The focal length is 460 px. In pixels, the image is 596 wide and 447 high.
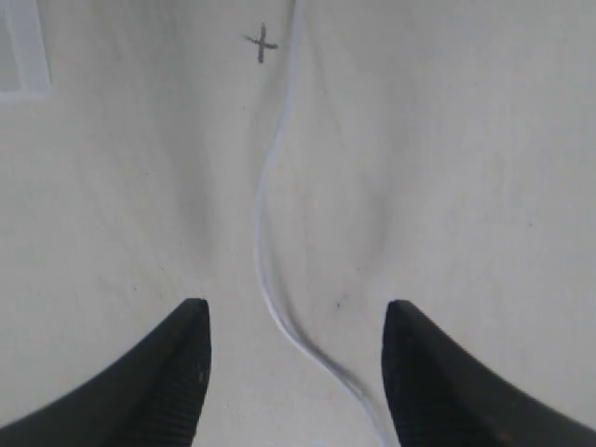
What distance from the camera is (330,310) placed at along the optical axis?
0.458 feet

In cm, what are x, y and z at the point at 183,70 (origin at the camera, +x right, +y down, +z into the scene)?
(-3.1, -3.8, 12.9)

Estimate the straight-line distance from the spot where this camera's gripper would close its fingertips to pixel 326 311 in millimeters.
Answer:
22

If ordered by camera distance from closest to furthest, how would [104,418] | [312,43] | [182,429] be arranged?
[104,418]
[182,429]
[312,43]

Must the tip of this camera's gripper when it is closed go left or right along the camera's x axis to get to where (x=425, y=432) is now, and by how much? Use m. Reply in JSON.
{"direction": "right", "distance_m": 0.025}

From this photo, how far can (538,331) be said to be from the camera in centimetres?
14.1

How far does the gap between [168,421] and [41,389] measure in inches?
3.20

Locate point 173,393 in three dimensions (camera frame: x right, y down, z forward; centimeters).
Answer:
(-2.3, 3.6, 8.8)

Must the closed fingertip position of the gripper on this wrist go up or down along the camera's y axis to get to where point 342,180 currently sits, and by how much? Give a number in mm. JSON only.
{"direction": "up", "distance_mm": 39}

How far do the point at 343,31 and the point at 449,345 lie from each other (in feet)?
0.281

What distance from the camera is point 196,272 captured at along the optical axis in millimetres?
137

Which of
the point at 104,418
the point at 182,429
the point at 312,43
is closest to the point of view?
the point at 104,418

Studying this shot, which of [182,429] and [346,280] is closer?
[182,429]

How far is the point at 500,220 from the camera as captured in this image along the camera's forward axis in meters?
0.136

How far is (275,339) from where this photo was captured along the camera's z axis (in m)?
0.141

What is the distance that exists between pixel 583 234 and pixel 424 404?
0.082m

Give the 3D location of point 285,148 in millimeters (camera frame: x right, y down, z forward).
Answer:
(-3, -16, 132)

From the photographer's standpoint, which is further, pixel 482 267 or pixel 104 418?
pixel 482 267

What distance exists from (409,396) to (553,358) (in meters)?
0.071

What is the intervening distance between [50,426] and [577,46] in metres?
0.150

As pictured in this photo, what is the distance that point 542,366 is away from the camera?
0.143m

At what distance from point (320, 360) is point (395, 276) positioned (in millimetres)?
35

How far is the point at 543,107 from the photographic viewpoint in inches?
5.17

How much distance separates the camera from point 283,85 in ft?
0.426

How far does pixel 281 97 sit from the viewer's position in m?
0.130

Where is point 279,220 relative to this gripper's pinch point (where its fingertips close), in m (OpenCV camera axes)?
(-0.004, -0.027, 0.015)
